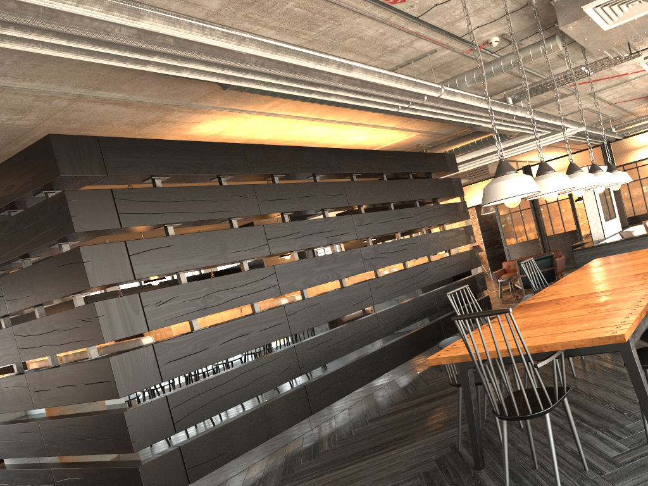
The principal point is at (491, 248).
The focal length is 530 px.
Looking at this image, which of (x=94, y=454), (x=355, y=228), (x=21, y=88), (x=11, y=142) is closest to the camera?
(x=21, y=88)

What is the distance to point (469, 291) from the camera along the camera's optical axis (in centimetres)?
436

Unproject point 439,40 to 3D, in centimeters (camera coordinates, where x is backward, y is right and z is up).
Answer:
(-450, -45, 177)

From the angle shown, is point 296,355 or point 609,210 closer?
point 296,355

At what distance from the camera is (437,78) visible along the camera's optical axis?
18.2ft

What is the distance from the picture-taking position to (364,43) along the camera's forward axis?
13.8ft

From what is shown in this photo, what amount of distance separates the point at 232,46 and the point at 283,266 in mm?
2555

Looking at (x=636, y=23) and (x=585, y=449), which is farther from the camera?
(x=636, y=23)

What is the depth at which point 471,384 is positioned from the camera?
3.18 meters

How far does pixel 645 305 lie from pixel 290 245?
3.55 meters

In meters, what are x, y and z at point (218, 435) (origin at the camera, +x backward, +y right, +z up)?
(-4.11, -2.12, -1.46)

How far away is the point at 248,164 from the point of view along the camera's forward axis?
486 cm

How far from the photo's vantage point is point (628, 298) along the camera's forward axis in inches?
130

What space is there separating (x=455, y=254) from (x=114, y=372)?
4.73 meters

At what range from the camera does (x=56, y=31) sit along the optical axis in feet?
7.49

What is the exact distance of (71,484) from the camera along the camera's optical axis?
402cm

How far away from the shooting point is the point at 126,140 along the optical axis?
3.94 m

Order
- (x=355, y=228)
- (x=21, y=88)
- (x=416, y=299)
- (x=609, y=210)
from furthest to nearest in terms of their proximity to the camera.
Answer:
(x=609, y=210) → (x=416, y=299) → (x=355, y=228) → (x=21, y=88)

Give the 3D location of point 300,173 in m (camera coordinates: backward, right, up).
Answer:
(-5.40, -1.96, 0.77)

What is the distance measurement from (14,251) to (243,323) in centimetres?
166

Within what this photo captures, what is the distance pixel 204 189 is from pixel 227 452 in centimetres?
215

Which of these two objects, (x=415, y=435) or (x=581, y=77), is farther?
(x=581, y=77)

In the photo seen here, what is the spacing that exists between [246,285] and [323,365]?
3.68ft
